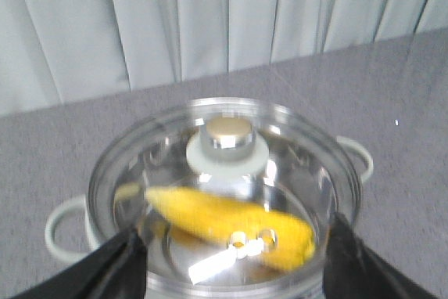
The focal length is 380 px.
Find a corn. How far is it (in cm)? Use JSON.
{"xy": [209, 217], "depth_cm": 36.9}
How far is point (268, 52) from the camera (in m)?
0.76
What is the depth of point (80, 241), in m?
0.45
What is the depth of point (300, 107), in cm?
66.2
